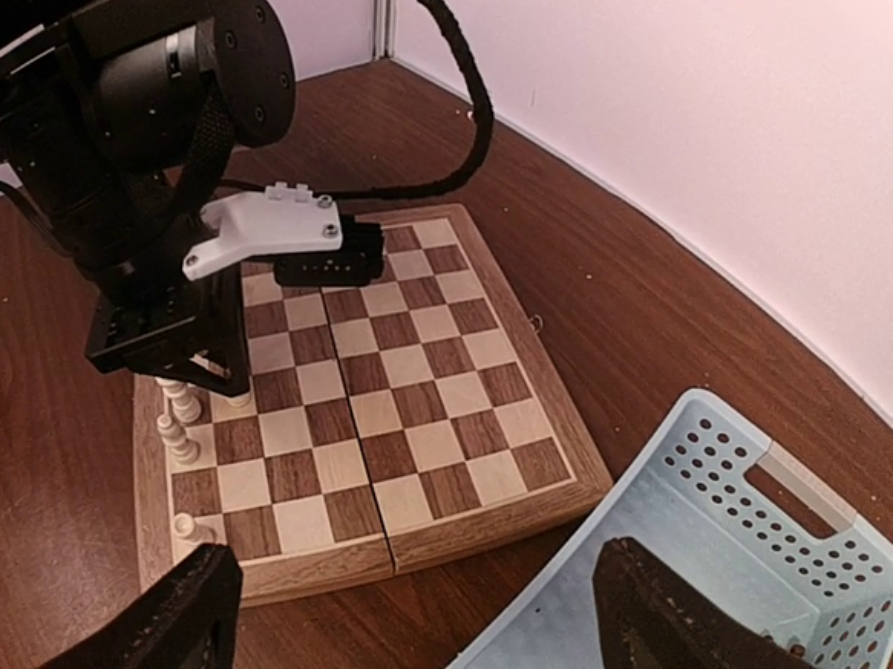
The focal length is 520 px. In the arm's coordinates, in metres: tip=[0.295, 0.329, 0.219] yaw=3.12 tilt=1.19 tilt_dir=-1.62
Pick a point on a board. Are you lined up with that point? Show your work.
Board: at (411, 435)
Going straight down, the gripper lands at: (395, 659)
Offset right in the picture ≈ 0.008 m
Offset up in the picture ≈ 0.132 m
Picture right, in the arm's axes = (cos(yaw), sin(yaw)) = (cos(3.12), sin(3.12)) = (-1.000, 0.022)
Picture up, in the arm's axes = (-sin(yaw), cos(yaw)) = (-0.022, -1.000)
Move = offset right · picture right + offset up · picture up = 0.008 · (-1.000, 0.022) + 0.132 · (-0.022, -1.000) = (-0.011, -0.132) m
Target = tip + move = (0.295, 0.329) + (-0.011, -0.132) = (0.284, 0.197) m
Distance to move = √((-0.011)² + (-0.132)²) = 0.132 m
Lined up (within 0.02 m)? 0.132 ≥ 0.02, so no
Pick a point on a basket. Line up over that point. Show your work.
Basket: at (798, 588)
Going straight down, the gripper lands at: (395, 659)
Offset right in the picture ≈ 0.278 m
Offset up in the picture ≈ 0.005 m
Picture right, in the arm's axes = (cos(yaw), sin(yaw)) = (cos(3.12), sin(3.12)) = (-1.000, 0.022)
Picture up, in the arm's axes = (-sin(yaw), cos(yaw)) = (-0.022, -1.000)
Move = offset right · picture right + offset up · picture up = 0.278 · (-1.000, 0.022) + 0.005 · (-0.022, -1.000) = (-0.278, 0.001) m
Target = tip + move = (0.295, 0.329) + (-0.278, 0.001) = (0.017, 0.330) m
Distance to move = √((-0.278)² + 0.001²) = 0.278 m
Lined up to begin with (within 0.02 m)? 0.278 ≥ 0.02, so no
